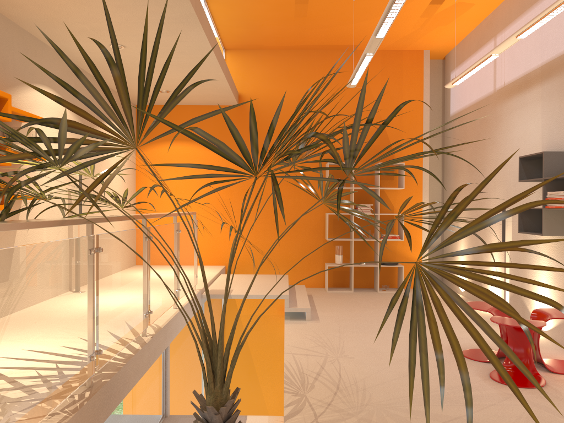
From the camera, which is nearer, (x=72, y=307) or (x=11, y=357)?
(x=11, y=357)

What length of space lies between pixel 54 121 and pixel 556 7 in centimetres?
362

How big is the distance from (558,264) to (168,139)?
578cm

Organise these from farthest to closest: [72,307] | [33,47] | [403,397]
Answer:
[33,47] → [403,397] → [72,307]

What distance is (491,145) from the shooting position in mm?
6332

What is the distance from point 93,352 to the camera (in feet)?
8.43

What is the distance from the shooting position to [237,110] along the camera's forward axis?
7903mm

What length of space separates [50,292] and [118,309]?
0.88 m

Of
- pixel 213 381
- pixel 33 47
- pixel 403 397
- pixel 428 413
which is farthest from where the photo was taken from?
pixel 33 47

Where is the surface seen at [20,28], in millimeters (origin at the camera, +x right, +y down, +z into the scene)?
(-2392, -1673, 4462)

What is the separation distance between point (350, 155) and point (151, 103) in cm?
87

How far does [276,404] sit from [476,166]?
15.8ft

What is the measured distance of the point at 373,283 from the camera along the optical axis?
26.0 ft

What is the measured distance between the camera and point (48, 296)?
2074mm

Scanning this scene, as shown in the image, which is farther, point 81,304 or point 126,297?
point 126,297

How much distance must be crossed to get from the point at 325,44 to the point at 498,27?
8.38 feet

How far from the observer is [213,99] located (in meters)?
7.47

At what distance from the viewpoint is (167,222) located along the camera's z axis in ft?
26.0

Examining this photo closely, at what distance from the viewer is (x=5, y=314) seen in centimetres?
175

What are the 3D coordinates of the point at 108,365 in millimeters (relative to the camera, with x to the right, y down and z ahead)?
(-1048, 932, 2945)

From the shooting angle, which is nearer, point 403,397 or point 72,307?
point 72,307

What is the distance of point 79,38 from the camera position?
15.7 ft

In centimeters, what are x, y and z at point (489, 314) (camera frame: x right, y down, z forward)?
(255, 127, 601)
